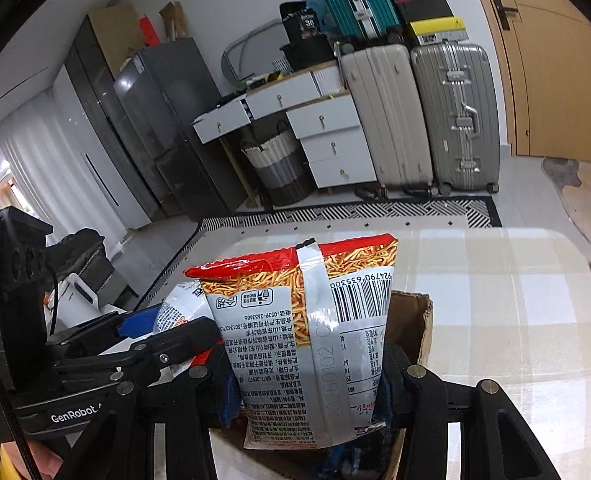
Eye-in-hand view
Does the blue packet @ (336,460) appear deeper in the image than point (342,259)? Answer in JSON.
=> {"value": true}
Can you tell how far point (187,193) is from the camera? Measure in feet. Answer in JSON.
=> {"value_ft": 7.1}
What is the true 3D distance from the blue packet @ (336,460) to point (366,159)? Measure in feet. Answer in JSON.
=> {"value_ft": 4.7}
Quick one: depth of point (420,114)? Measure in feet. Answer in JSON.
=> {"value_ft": 3.5}
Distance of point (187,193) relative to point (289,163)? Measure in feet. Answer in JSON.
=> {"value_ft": 3.5}
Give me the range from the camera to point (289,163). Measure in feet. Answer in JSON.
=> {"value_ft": 5.5}
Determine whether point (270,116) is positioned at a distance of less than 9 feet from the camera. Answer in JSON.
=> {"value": true}
